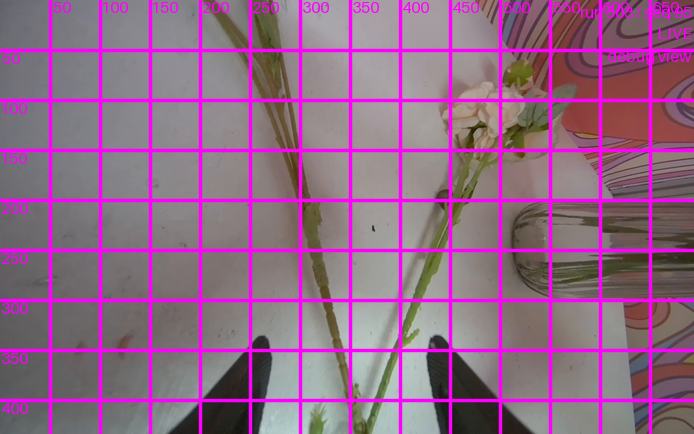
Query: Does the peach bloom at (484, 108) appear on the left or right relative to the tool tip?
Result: right
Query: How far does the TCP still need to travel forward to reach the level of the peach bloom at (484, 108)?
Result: approx. 160 millimeters
